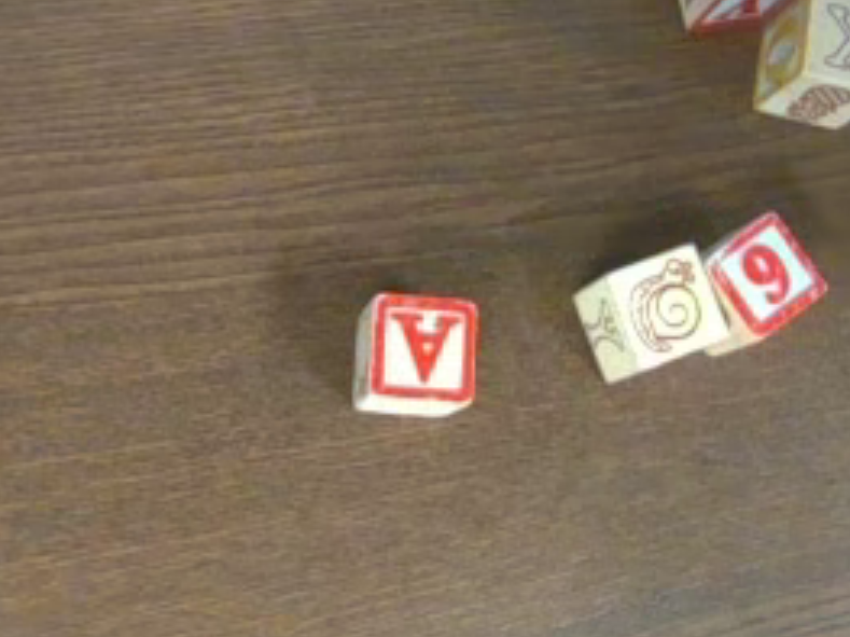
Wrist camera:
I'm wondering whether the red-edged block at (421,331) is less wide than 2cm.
no
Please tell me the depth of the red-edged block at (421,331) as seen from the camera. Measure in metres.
0.296
